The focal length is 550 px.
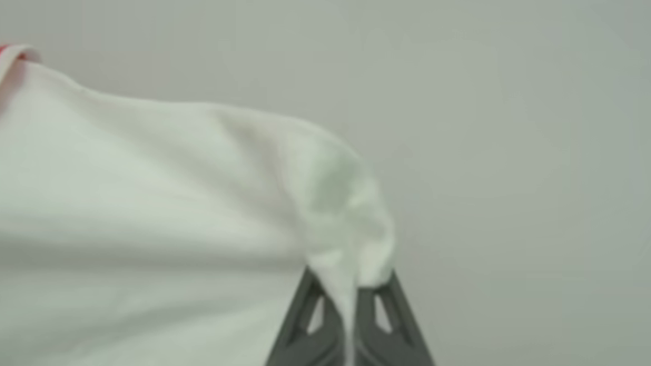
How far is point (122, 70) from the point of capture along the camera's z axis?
0.956 feet

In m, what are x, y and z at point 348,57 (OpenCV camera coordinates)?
(0.013, -0.067, 0.298)

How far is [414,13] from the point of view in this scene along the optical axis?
29.7 centimetres

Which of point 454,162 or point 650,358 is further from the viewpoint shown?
point 650,358

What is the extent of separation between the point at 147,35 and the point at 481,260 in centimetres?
22.5

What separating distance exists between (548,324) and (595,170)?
102mm

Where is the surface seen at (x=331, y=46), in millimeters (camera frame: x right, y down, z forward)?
(3, -73, 297)

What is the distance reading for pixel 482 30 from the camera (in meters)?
0.297

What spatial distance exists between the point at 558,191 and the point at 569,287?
0.212 feet

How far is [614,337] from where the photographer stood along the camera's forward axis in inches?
13.25

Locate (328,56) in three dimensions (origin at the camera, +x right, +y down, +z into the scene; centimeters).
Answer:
(0.2, -6.8, 29.7)

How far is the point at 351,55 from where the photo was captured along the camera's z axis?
29.8 cm

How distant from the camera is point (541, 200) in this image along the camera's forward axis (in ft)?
1.020

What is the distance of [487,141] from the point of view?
303 mm

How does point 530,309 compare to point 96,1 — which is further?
point 530,309

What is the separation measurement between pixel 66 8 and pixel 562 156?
277 mm

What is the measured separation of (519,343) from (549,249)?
0.067 m

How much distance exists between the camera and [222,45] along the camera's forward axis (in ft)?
0.961

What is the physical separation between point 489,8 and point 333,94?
0.095 meters

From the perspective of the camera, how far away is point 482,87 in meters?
0.300

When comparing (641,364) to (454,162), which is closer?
(454,162)
